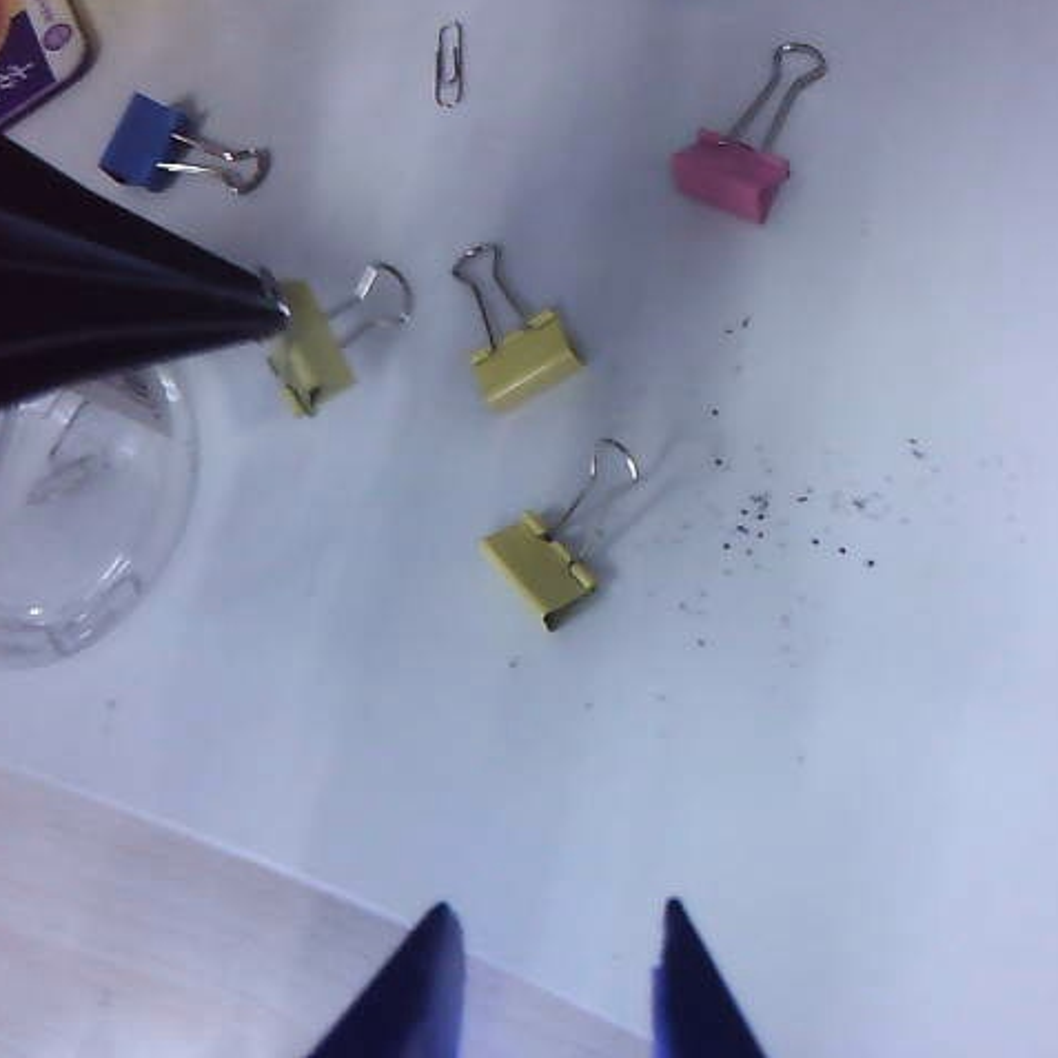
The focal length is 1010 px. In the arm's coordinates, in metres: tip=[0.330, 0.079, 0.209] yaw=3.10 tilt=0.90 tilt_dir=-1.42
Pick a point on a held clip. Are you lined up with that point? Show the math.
Held clip: at (309, 347)
Spot straight below the gripper: (771, 890)
Offset right in the picture: about -0.089 m
Offset up in the picture: about 0.107 m
Picture right, in the arm's axes = (cos(yaw), sin(yaw)) = (cos(3.10), sin(3.10)) = (-0.999, 0.042)
Picture up, in the arm's axes = (-sin(yaw), cos(yaw)) = (-0.042, -0.999)
Move = offset right * picture right + offset up * picture up = -0.089 * (-0.999, 0.042) + 0.107 * (-0.042, -0.999) = (0.084, -0.111) m
New position = tip + move = (0.330, 0.079) + (0.084, -0.111) = (0.414, -0.032) m
Distance to move = sqrt(0.084^2 + (-0.111)^2) = 0.139 m
Lined up (within 0.02 m)? 0.139 >= 0.02, so no
